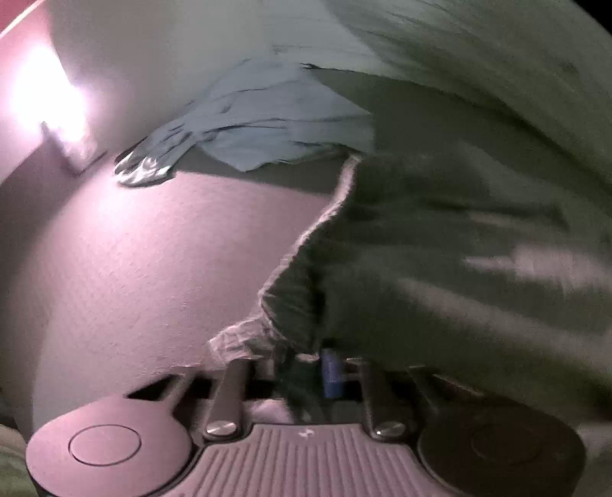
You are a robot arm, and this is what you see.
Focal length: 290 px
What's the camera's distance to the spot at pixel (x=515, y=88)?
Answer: 28.7cm
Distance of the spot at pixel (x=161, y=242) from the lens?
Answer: 27.0cm
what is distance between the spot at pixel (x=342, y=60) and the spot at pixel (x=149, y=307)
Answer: 54.4cm
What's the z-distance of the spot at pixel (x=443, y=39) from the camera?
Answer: 30.6cm
